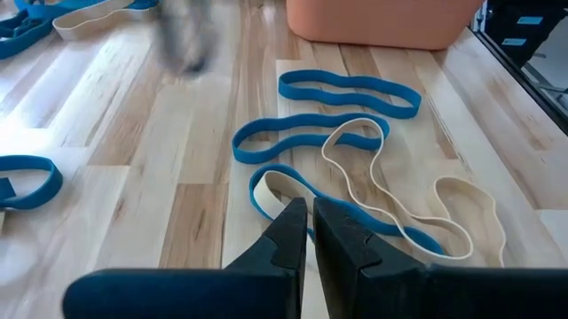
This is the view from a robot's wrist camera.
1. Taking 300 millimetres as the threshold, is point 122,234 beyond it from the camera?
nope
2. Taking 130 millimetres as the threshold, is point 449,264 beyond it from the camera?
yep
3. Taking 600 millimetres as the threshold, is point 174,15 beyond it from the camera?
nope
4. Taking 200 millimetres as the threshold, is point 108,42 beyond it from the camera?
yep
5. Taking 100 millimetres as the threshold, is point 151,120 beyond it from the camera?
yep
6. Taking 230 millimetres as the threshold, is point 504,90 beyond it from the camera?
yep
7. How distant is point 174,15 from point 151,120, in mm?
232 millimetres
